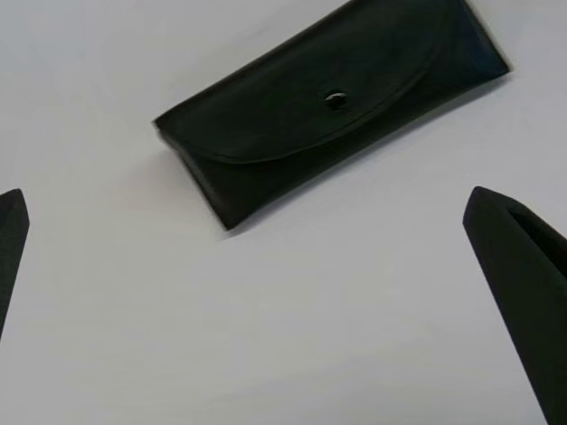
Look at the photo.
Query: Between pixel (241,128) and pixel (54,122), what's the distance? Answer in centimetres. Use a full sentence.
Result: Pixel (241,128) and pixel (54,122) are 15.5 centimeters apart.
Query: Which of these is closer to the viewer: pixel (54,122) or pixel (380,184)? Use a full sentence.
Result: Comparing pixel (54,122) with pixel (380,184), the nearer to the camera is pixel (380,184).
Query: At what distance from the camera does pixel (198,34) appear? Answer in centimetres. Use a full sentence.
Result: From where the picture was taken, pixel (198,34) is about 36.4 centimeters away.
Query: camera to pixel (106,15) distance pls
Answer in centimetres. Use a full sentence.
Result: In this image, the depth of pixel (106,15) is roughly 38.9 centimeters.
